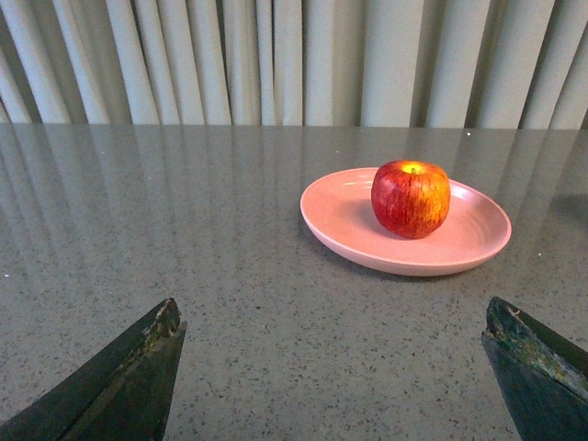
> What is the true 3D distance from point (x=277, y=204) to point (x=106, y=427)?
0.358 m
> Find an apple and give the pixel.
(x=411, y=197)
